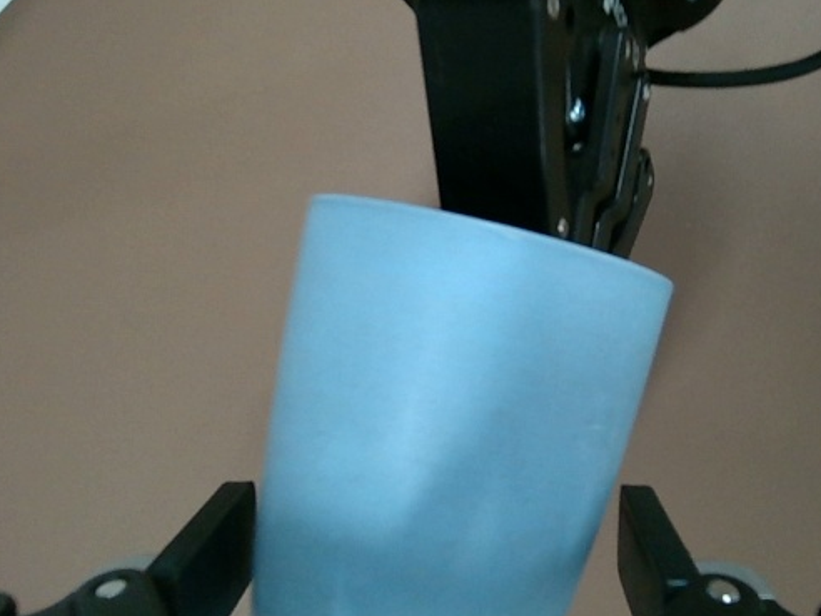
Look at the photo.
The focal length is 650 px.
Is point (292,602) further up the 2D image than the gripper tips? No.
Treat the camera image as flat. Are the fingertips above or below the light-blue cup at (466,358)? Below.
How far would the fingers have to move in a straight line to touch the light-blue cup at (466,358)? 6.8 centimeters.
